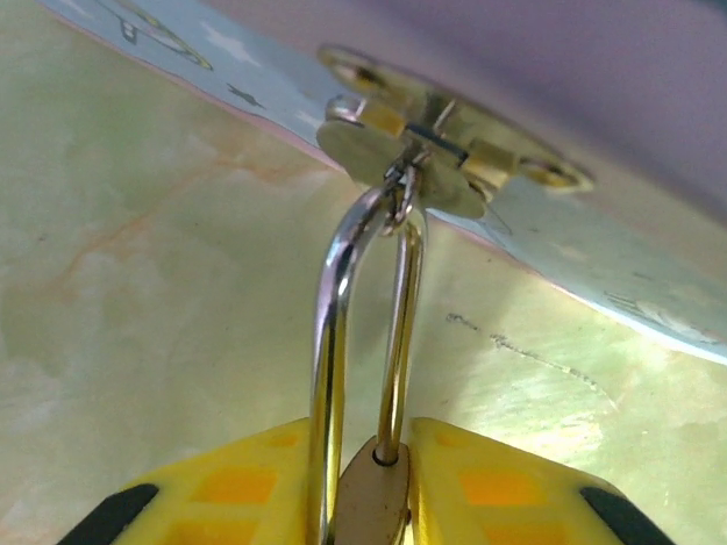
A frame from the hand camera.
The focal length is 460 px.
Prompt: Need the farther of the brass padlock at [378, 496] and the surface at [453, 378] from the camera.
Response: The surface at [453, 378]

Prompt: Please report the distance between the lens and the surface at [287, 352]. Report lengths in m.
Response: 0.099 m

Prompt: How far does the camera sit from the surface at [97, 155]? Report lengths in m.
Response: 0.094 m

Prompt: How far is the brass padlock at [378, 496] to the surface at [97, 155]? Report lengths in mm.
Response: 87 mm

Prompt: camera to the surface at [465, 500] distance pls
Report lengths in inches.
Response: 2.4 in

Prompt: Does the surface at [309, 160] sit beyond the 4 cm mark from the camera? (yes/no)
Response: Yes

